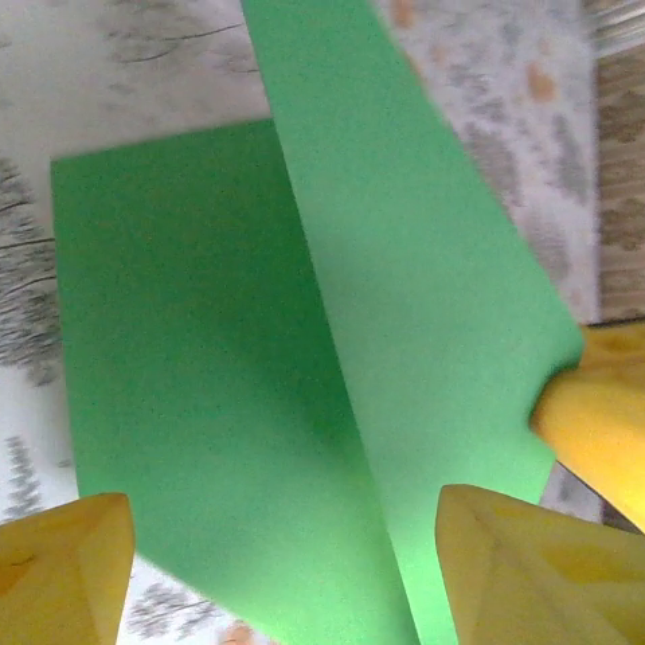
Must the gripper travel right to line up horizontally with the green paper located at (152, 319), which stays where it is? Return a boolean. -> False
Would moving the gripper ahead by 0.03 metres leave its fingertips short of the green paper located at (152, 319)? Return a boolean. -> True
